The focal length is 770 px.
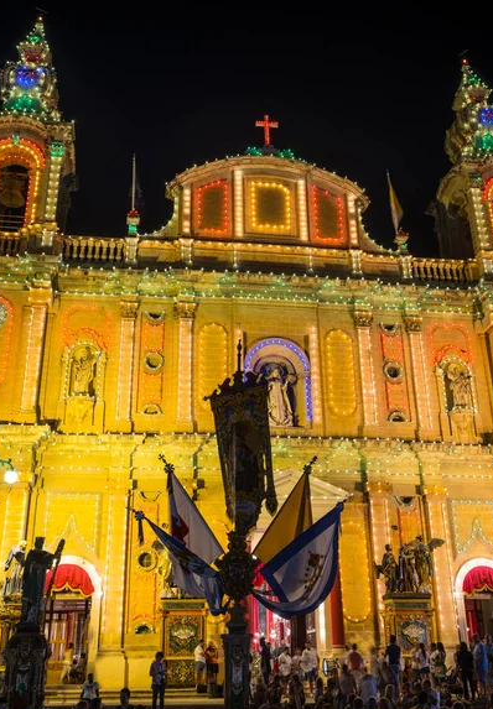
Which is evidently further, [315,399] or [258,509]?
[315,399]

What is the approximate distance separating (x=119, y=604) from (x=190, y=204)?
13065 mm

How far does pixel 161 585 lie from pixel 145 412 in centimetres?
514

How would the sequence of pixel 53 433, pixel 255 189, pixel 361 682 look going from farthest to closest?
pixel 255 189, pixel 53 433, pixel 361 682

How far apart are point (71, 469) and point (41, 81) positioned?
14.3m

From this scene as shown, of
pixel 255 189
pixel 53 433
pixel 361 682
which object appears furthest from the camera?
pixel 255 189

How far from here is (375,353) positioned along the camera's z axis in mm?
24965

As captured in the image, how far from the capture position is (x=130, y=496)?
21832mm

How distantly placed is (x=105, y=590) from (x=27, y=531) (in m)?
2.67

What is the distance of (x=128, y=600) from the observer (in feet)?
68.0

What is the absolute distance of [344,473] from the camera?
75.4 feet

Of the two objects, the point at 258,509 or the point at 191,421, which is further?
the point at 191,421

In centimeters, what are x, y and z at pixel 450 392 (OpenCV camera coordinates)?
(658, 124, 2493)

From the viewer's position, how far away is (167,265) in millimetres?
25349

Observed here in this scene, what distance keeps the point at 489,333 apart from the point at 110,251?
1277 cm

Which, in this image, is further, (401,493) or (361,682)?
(401,493)

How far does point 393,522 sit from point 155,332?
928cm

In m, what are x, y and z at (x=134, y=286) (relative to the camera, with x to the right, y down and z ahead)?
(-3.55, -2.16, 24.46)

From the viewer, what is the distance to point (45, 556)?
15.2 metres

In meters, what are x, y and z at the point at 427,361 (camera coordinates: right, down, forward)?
(5.88, 0.24, 25.04)

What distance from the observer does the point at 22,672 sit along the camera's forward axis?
541 inches

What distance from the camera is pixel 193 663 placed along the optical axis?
1882cm

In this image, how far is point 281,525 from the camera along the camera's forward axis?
15.0 m
